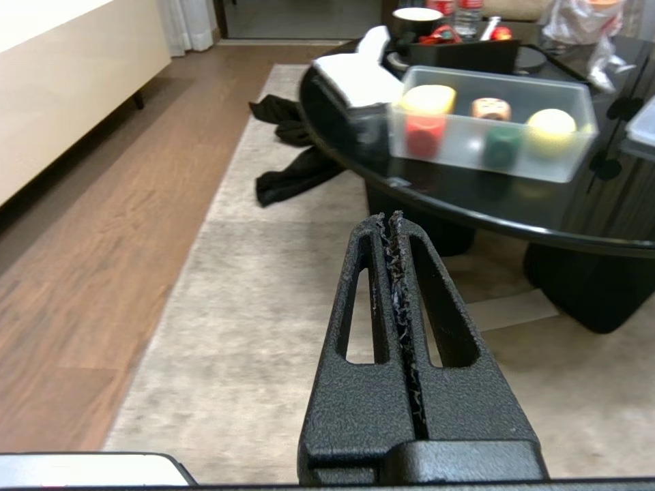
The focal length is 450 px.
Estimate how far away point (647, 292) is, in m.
0.802
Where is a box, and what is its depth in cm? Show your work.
Position in the image: (460, 140)
Opposite edges: (387, 111), (595, 136)
Size in the image = √((595 − 387)² + (136 − 111)²) = 209 px
Actual size ≈ 25.5 cm
Depth = focal length × actual size ÷ size in the image = 450 × 25.5 ÷ 209 = 54.9 cm
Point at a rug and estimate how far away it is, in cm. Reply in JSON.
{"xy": [214, 406], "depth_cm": 80.0}
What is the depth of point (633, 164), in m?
0.636
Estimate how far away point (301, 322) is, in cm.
94.7
